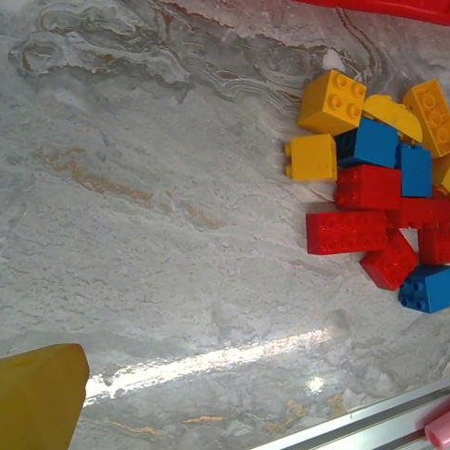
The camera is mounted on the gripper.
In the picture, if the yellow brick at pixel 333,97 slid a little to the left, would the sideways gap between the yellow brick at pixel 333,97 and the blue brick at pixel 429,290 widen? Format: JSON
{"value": "yes"}
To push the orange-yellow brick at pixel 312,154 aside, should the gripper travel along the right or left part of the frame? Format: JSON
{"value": "right"}
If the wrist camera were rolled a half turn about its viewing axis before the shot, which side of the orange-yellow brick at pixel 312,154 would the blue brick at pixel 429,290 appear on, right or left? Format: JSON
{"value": "left"}
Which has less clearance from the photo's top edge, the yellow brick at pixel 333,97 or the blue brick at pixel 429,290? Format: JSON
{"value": "the yellow brick"}
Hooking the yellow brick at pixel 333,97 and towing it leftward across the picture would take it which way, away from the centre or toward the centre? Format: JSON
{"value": "toward the centre"}
